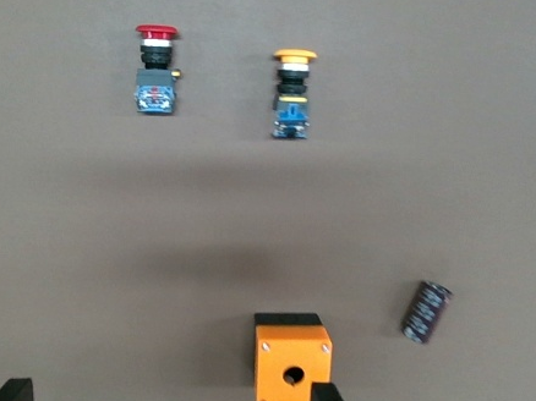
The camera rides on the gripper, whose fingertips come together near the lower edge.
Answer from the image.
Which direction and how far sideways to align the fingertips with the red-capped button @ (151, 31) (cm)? My estimate is 3.7 centimeters left.
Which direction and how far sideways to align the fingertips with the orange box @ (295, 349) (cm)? My estimate is 10.0 centimeters right.
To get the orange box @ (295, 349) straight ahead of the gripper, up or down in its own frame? Shift down.
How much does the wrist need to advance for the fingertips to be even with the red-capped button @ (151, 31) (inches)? Roughly 11.2 inches.
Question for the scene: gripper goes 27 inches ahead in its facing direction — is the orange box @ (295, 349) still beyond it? No.
